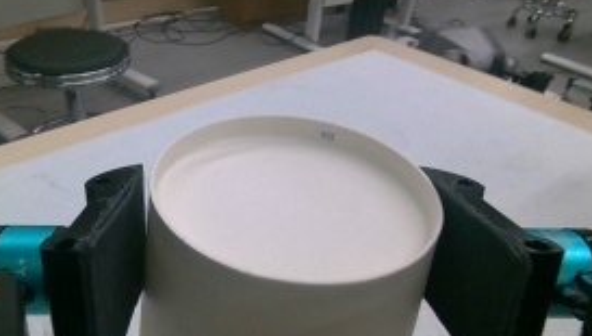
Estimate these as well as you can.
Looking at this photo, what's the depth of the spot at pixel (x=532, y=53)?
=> Approximately 285.0 cm.
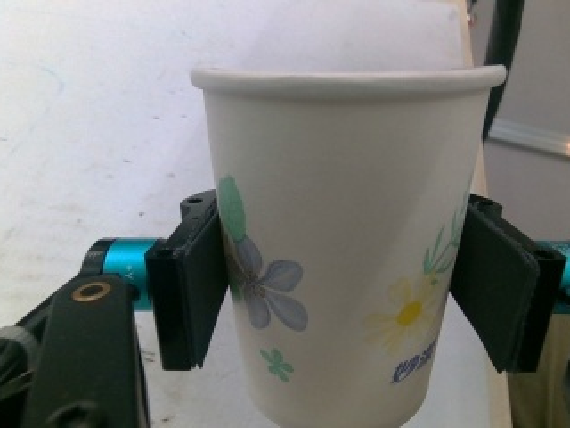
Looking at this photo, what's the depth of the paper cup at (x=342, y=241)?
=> Approximately 7.2 cm.
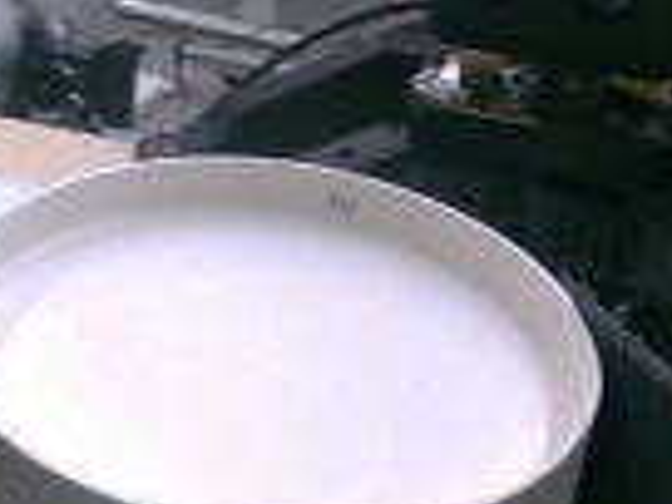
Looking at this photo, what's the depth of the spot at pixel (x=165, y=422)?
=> Approximately 8.3 cm.
